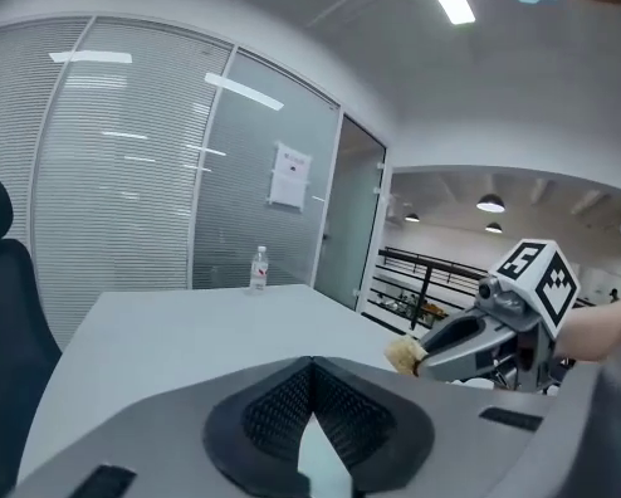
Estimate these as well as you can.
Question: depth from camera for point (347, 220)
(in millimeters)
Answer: Estimated at 2133 millimeters.

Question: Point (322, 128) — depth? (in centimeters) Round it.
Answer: 140 centimeters or so.

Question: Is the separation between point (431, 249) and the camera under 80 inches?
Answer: no

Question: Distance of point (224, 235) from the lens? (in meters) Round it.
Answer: Roughly 1.13 meters from the viewpoint.

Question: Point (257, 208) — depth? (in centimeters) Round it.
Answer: It's 123 centimeters away.

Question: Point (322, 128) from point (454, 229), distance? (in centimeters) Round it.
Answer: roughly 227 centimeters

